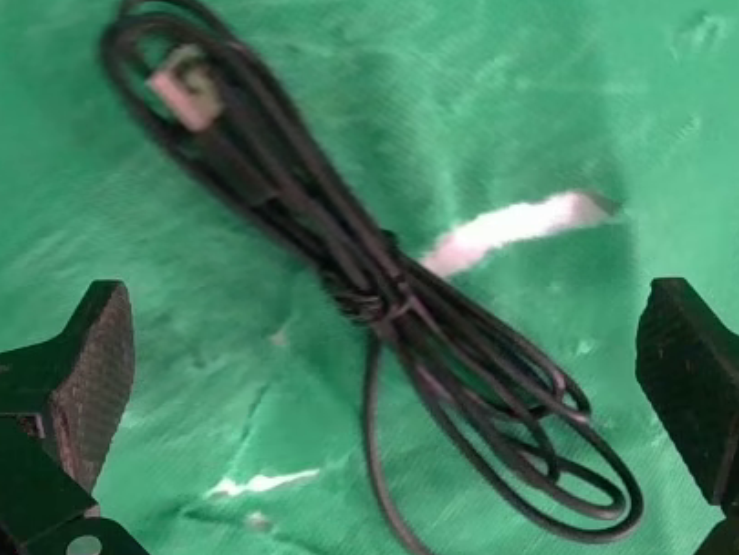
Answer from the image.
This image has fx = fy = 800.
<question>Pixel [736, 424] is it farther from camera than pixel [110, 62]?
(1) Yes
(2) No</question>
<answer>2</answer>
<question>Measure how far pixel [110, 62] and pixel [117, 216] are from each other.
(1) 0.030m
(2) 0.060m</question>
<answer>1</answer>
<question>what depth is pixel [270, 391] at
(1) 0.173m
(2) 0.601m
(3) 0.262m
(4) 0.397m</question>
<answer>1</answer>
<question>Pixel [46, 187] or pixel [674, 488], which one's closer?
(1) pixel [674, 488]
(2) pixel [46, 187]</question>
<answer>2</answer>
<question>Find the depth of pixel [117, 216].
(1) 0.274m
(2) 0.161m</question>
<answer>2</answer>
